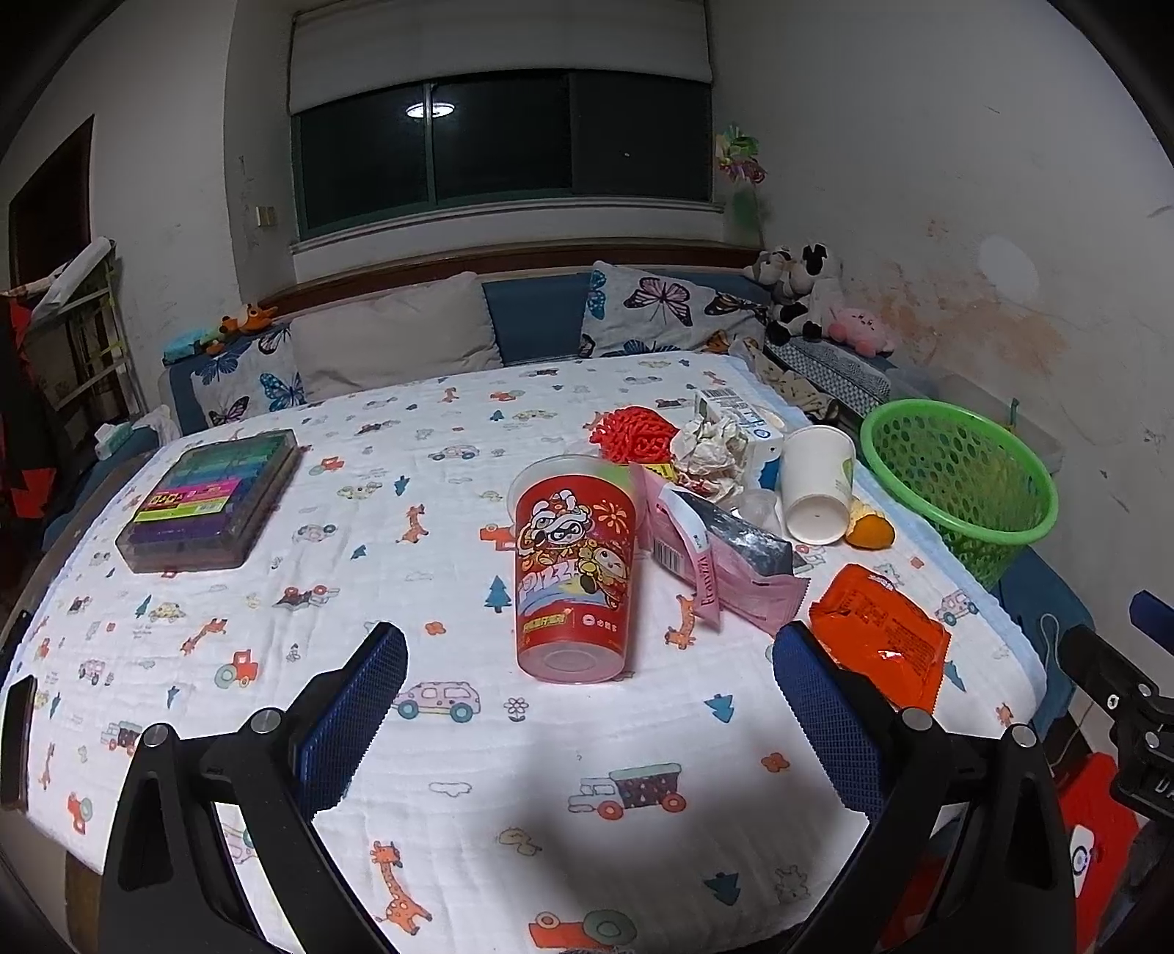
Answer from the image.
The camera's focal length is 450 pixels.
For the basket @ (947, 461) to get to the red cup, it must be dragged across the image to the left.
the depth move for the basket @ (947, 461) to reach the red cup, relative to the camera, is closer
